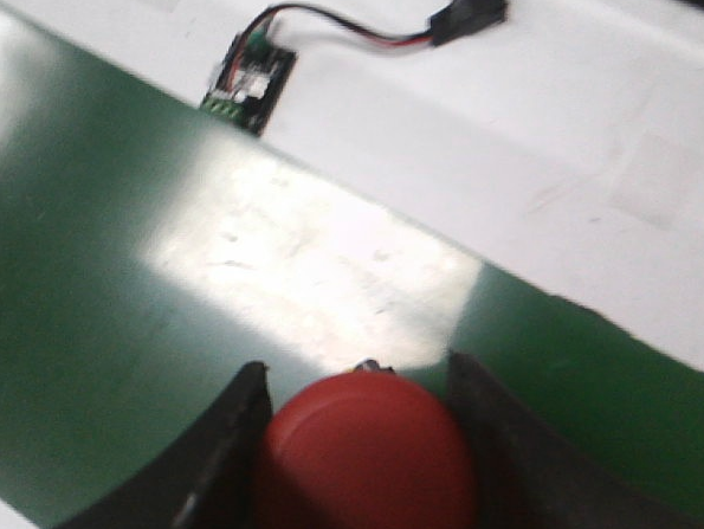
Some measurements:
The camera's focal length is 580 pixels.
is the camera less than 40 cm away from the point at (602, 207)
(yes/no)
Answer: yes
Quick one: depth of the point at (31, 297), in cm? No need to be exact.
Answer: Close to 21 cm.
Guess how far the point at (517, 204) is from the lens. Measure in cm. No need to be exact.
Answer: Approximately 27 cm.
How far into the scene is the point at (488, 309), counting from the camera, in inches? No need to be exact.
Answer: Close to 8 in.
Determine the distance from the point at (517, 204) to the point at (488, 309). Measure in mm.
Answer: Close to 93 mm.
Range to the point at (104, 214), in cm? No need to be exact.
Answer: I'd estimate 22 cm.
